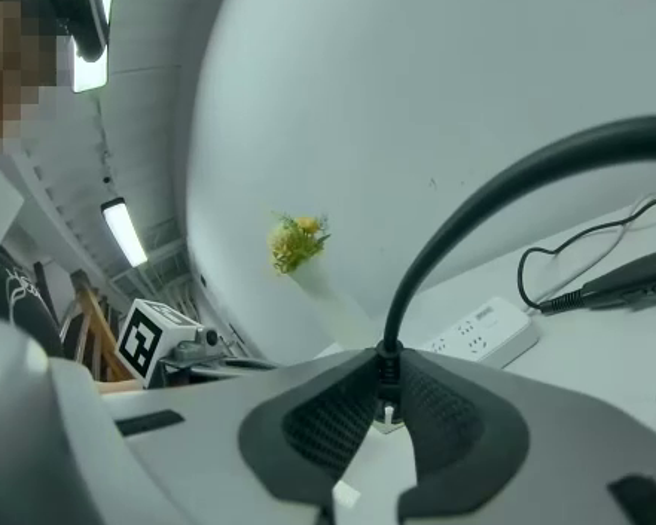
Query: Please tell me the depth of pixel (219,295) as seen from the camera. (Unit: cm) Answer in JSON.
Result: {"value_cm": 270.6}
Query: Tell me if pixel (458,156) is farther away than pixel (313,134). Answer in JSON.
Result: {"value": false}
Query: In terms of distance from the camera, does pixel (264,302) exceed pixel (261,268)? Answer in JSON.
Result: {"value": true}
Query: What's the depth to pixel (350,156) (cm)? Answer in JSON.
Result: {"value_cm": 56.1}
Query: What is the depth value of pixel (512,311) (cm)? Answer in JSON.
Result: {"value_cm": 20.3}
